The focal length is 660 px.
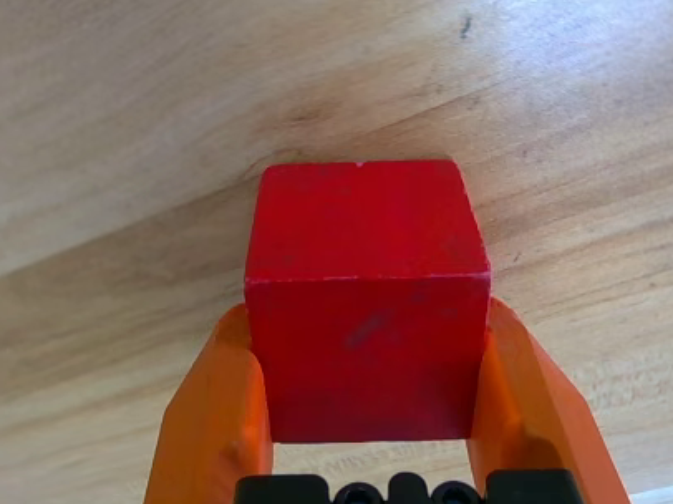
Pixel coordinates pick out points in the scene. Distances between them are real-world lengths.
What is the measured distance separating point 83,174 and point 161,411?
75 millimetres

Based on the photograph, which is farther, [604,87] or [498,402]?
[604,87]

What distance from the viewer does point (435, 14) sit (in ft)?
0.40

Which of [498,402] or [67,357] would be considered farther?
[67,357]

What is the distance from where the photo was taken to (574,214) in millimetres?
143

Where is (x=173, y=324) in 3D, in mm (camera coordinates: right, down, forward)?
(-41, 18, 164)

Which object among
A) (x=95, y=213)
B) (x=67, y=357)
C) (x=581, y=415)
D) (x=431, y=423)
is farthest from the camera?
(x=67, y=357)

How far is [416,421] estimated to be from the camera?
4.76 inches

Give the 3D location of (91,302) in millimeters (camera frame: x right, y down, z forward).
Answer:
(-61, 13, 161)

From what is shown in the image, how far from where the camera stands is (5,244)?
0.15 meters

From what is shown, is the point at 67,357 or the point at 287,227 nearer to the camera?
the point at 287,227

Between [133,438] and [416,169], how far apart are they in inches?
4.70

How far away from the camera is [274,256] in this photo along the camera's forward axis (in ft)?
0.36

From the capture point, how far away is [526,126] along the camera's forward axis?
0.13 m

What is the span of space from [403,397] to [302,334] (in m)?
0.02

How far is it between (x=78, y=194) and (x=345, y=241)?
6.7 centimetres

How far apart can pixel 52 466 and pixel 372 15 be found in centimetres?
16.4

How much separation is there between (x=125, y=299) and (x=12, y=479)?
0.09m

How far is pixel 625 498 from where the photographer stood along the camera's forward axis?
8.8cm

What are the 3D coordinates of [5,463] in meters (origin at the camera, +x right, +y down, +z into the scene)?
(-0.103, 0.066, 0.197)

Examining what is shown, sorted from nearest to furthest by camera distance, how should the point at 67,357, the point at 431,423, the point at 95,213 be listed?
the point at 431,423 < the point at 95,213 < the point at 67,357

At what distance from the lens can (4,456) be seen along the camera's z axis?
19.5 cm

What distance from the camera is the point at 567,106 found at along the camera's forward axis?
0.425ft
